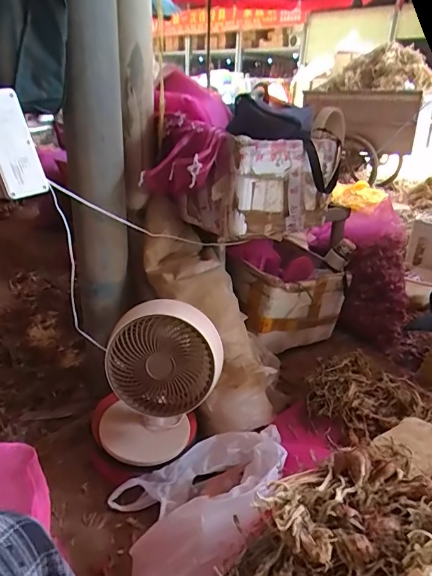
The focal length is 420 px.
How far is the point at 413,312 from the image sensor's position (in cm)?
202.6

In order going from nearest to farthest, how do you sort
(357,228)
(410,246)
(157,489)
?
1. (157,489)
2. (357,228)
3. (410,246)

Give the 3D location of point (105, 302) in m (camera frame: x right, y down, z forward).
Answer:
(-0.317, 0.043, 1.201)

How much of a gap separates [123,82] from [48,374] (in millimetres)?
952

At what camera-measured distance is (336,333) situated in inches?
69.29

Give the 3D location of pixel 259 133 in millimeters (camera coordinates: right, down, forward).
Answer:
(112, -402, 1088)

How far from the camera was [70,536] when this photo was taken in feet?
2.854

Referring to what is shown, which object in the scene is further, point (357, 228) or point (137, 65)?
point (357, 228)

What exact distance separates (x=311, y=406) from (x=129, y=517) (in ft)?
1.725

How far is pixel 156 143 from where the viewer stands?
4.073 ft

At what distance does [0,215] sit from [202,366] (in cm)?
219.1

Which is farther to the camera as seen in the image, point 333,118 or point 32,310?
point 32,310

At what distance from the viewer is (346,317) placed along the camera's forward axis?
5.778 ft

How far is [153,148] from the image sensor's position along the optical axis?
4.091ft

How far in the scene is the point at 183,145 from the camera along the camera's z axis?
3.461 ft

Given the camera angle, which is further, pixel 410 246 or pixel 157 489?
pixel 410 246

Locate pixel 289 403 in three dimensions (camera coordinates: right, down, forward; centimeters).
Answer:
(22.5, 35.4, 128.0)

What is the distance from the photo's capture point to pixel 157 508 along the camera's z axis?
922mm

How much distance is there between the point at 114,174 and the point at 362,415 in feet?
3.214

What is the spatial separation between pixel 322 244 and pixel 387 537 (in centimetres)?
145.6

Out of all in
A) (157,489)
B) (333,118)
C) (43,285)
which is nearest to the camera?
(157,489)

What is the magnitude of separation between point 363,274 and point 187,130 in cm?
99.2

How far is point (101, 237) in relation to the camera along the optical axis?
1.086 m
